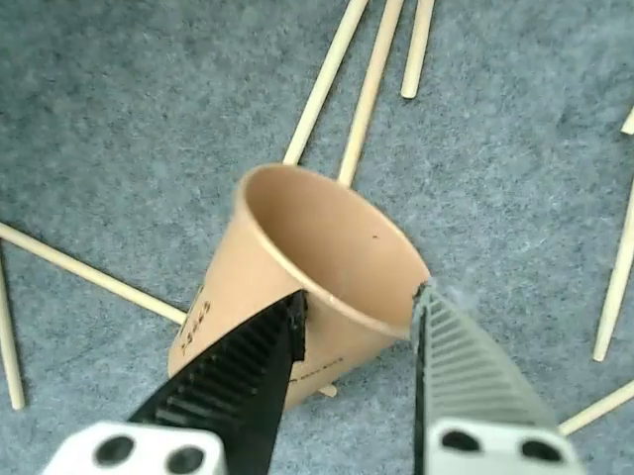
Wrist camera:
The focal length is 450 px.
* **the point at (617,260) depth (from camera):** 0.185 m
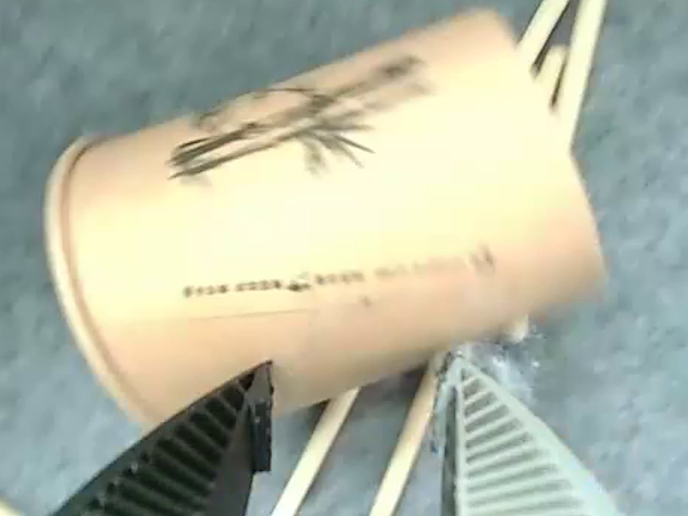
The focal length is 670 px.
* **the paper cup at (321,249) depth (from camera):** 0.133 m
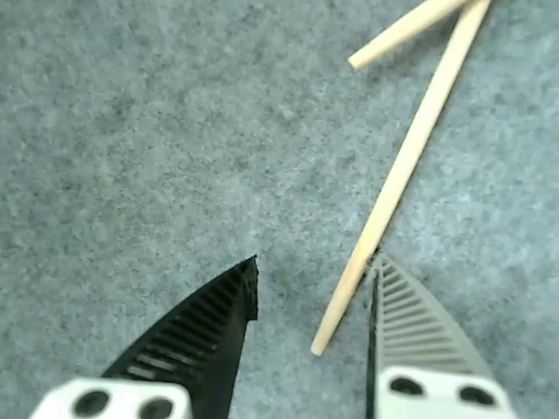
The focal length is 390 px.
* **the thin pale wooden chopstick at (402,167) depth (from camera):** 0.111 m
